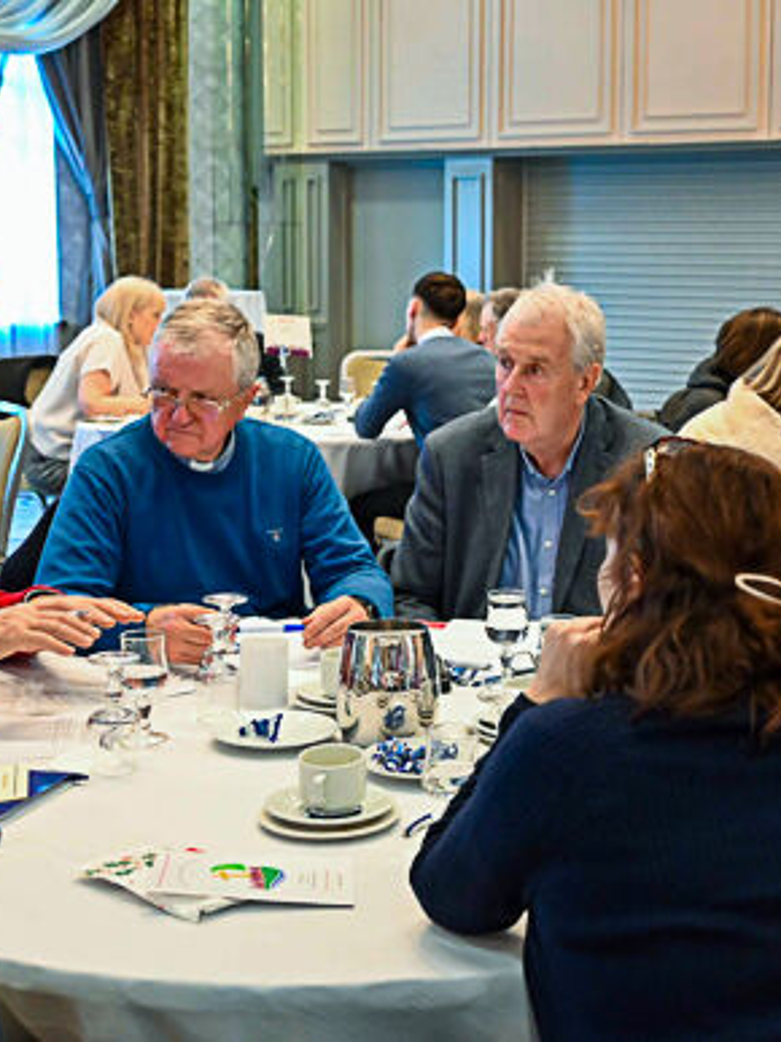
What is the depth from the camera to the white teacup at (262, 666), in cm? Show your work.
Edge pixels: (262, 632), (262, 711)
Actual size parallel to the image plane ≈ 11.8 cm
Apparent size = 711 - 632 = 79 px
Focal length ≈ 1600 px
Distance = focal length * actual size / apparent size = 1600 * 11.8 / 79 = 239.0 cm
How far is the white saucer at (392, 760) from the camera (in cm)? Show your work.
Edge pixels: (367, 760), (425, 760)
Actual size parallel to the image plane ≈ 7.8 cm
Apparent size = 425 - 367 = 58 px
Distance = focal length * actual size / apparent size = 1600 * 7.8 / 58 = 215.2 cm
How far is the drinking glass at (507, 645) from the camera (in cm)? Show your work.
Edge pixels: (492, 590), (506, 685)
Actual size parallel to the image plane ≈ 14.9 cm
Apparent size = sqrt((506 - 492)^2 + (685 - 590)^2) = 96 px
Distance = focal length * actual size / apparent size = 1600 * 14.9 / 96 = 248.3 cm
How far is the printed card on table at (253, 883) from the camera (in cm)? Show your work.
Edge pixels: (155, 873), (355, 887)
Actual size parallel to the image plane ≈ 22.2 cm
Apparent size = sqrt((355 - 155)^2 + (887 - 873)^2) = 200 px
Distance = focal length * actual size / apparent size = 1600 * 22.2 / 200 = 177.6 cm
